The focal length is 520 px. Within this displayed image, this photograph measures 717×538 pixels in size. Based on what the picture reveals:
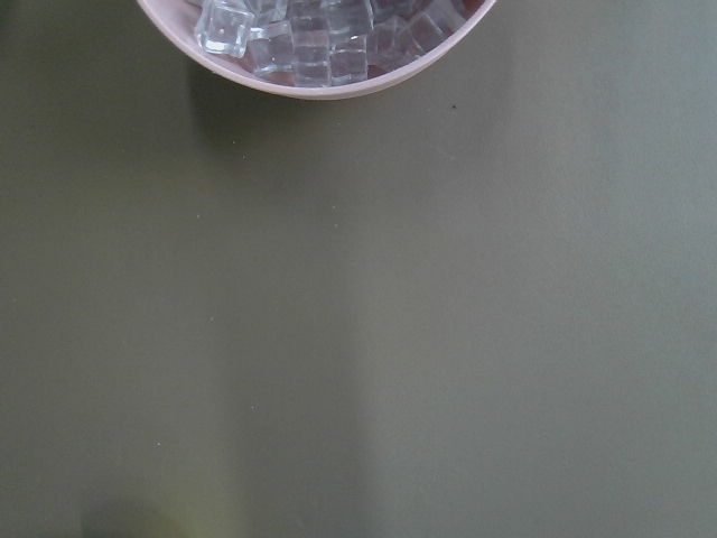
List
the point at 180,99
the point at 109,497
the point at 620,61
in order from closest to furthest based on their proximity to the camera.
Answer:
the point at 620,61
the point at 180,99
the point at 109,497

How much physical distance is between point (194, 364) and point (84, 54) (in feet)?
0.716

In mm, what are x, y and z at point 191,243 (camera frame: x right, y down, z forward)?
(-112, -16, 344)

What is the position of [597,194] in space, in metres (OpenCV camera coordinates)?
(0.146, -0.045, 0.318)

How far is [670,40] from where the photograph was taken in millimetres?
309

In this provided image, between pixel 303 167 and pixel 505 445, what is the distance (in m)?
0.222

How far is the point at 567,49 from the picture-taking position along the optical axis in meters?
0.314

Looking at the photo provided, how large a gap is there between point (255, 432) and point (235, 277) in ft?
0.345

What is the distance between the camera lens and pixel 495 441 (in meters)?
0.334

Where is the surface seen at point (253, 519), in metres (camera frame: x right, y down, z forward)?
(-0.072, 0.172, 0.353)

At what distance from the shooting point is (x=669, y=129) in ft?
1.024

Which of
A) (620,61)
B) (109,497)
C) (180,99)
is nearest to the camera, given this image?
(620,61)

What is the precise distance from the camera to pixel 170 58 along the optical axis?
33.7 cm

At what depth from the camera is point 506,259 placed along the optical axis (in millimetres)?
326

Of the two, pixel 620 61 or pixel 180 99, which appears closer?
pixel 620 61

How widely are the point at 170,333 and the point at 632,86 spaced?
0.332 meters

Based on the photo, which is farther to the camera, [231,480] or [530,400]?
[231,480]

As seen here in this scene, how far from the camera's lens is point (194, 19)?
0.274m

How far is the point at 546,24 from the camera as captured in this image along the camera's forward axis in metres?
0.314

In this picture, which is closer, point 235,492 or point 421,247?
point 421,247

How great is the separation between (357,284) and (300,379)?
0.074m

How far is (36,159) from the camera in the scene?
349mm

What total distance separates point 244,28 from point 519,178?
18.1cm
